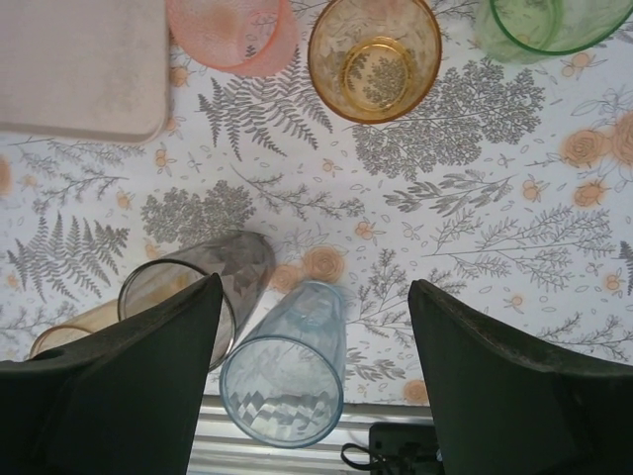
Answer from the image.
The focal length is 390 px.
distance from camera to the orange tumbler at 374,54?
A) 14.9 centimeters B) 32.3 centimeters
B) 32.3 centimeters
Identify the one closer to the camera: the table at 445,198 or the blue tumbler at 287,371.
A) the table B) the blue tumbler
B) the blue tumbler
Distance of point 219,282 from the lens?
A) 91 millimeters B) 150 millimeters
B) 150 millimeters
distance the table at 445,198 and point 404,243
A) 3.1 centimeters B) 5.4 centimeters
B) 5.4 centimeters
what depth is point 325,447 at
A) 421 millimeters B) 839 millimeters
A) 421 millimeters
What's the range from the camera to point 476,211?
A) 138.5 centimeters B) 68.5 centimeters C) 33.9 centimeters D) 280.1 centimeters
C) 33.9 centimeters
